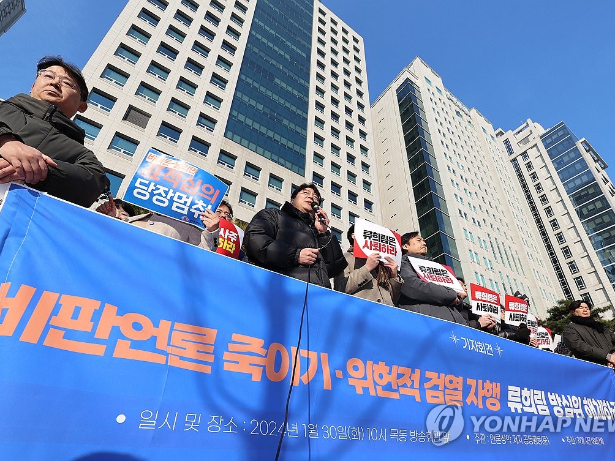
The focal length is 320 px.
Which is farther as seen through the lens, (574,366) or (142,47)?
(142,47)

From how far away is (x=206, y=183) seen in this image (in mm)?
5190

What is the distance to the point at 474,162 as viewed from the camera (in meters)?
44.6

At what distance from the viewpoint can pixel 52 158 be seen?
1.71m

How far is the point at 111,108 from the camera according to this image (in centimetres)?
1769

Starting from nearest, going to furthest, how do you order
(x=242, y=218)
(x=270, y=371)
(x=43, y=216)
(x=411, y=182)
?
(x=43, y=216), (x=270, y=371), (x=242, y=218), (x=411, y=182)

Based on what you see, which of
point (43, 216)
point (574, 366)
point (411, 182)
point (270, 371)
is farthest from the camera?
point (411, 182)

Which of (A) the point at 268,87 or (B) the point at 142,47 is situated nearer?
(B) the point at 142,47

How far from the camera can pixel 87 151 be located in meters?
1.89

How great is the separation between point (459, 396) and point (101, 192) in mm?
3053

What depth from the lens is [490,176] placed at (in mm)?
47190

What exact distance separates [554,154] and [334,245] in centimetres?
7547

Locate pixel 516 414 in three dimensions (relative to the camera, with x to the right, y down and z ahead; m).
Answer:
(1.83, 1.62, 2.97)

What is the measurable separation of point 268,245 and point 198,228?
2400 millimetres

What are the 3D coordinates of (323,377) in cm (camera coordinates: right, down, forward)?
(9, 92, 201)

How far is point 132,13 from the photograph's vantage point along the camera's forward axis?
21560 mm

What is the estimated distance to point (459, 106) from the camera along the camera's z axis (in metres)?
51.4

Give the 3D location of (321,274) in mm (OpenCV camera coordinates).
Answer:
(129, 424, 3111)

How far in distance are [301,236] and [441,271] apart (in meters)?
2.07

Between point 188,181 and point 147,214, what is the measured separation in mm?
875

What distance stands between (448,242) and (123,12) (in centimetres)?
3097

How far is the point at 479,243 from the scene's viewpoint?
32488mm

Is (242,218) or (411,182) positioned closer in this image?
(242,218)
